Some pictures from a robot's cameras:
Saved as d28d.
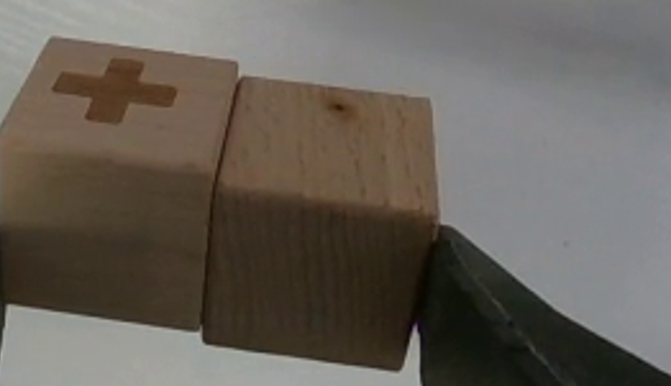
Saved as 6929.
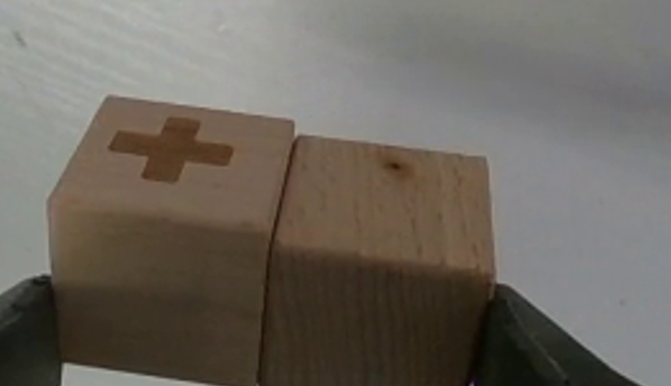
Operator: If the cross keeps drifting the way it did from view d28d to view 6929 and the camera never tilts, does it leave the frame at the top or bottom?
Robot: bottom
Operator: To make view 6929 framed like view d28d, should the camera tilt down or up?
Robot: down
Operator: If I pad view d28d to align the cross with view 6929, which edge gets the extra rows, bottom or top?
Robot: top
